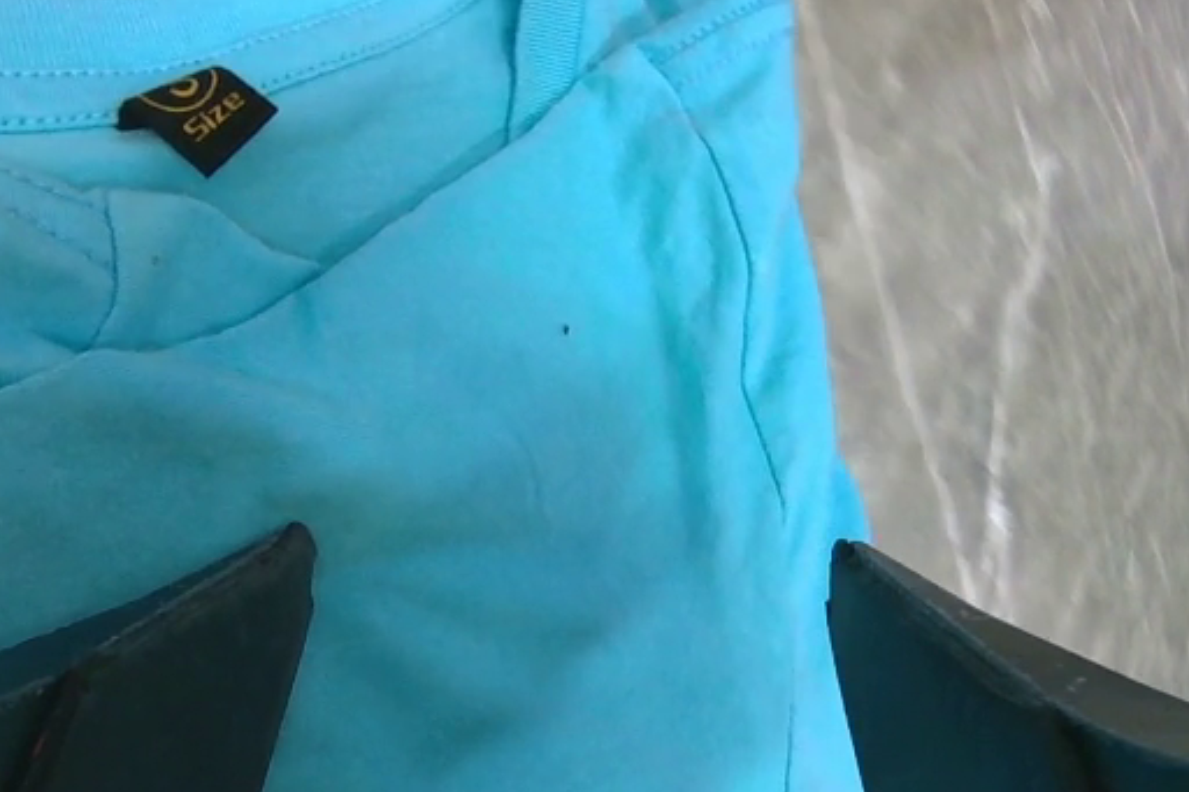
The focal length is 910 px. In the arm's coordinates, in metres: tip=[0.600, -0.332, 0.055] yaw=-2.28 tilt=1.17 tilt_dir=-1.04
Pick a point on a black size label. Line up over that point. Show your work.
Black size label: pixel (205, 112)
Going straight down, the gripper lands at: (460, 562)
Error right in the picture ≈ -0.056 m
Error up in the picture ≈ 0.071 m
Picture right, in the arm's axes = (cos(yaw), sin(yaw)) = (cos(-2.28), sin(-2.28)) = (-0.651, -0.759)
Picture up, in the arm's axes = (-sin(yaw), cos(yaw)) = (0.759, -0.651)
Move = error right × picture right + error up × picture up = -0.056 × (-0.651, -0.759) + 0.071 × (0.759, -0.651) = (0.090, -0.004) m
New position = tip + move = (0.600, -0.332) + (0.090, -0.004) = (0.690, -0.336) m
Length of the move = √(0.090² + (-0.004)²) = 0.090 m
Lined up to begin with (within 0.02 m)? 0.090 ≥ 0.02, so no
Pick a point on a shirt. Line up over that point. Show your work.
Shirt: pixel (512, 349)
Going straight down, the gripper lands at: (460, 562)
Error right in the picture ≈ 0.010 m
Error up in the picture ≈ 0.044 m
Picture right, in the arm's axes = (cos(yaw), sin(yaw)) = (cos(-2.28), sin(-2.28)) = (-0.651, -0.759)
Picture up, in the arm's axes = (-sin(yaw), cos(yaw)) = (0.759, -0.651)
Move = error right × picture right + error up × picture up = 0.010 × (-0.651, -0.759) + 0.044 × (0.759, -0.651) = (0.027, -0.036) m
New position = tip + move = (0.600, -0.332) + (0.027, -0.036) = (0.627, -0.368) m
Length of the move = √(0.027² + (-0.036)²) = 0.045 m
Lined up to begin with (within 0.02 m)? 0.045 ≥ 0.02, so no
